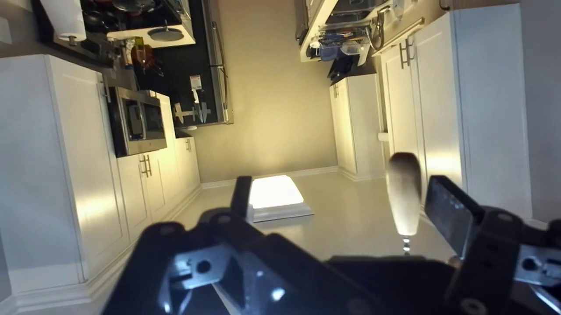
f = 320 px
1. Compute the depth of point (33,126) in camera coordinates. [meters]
1.34 m
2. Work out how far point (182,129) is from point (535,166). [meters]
2.87 m
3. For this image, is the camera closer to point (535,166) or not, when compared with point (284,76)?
Yes
